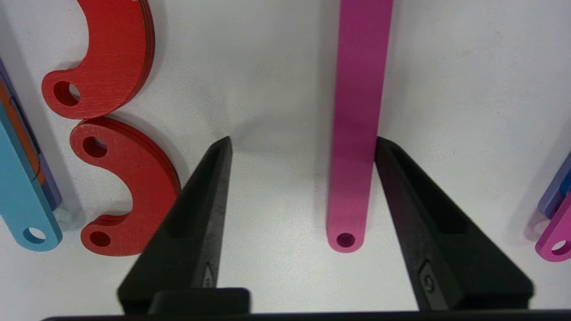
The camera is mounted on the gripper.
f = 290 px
1. the depth at the blue bar located at [22, 196]? I need it in centimetres. Answer in JSON.
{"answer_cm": 12.4}
2. What's the 3D distance the pink bar located at [359, 133] to the spot at pixel [506, 216]? I need it in centimetres. Answer in JSON.
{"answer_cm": 9.5}
3. What's the z-distance of the pink bar located at [359, 133] from the camera? I need it in centimetres. Answer in JSON.
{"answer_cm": 11.8}
4. Is the separation between the spot at pixel [64, 117] and the camera under 20 cm? Answer in JSON.
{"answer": true}
5. Give me the range from the camera to the spot at pixel [152, 166]. I need it in centimetres. Answer in JSON.
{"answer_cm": 12.3}
6. How far is the spot at pixel [455, 135] from me, looking through this camera? I need it in centimetres. Answer in JSON.
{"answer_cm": 12.7}
7. distance camera the spot at pixel [506, 216]
I need it in centimetres. Answer in JSON.
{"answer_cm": 14.5}
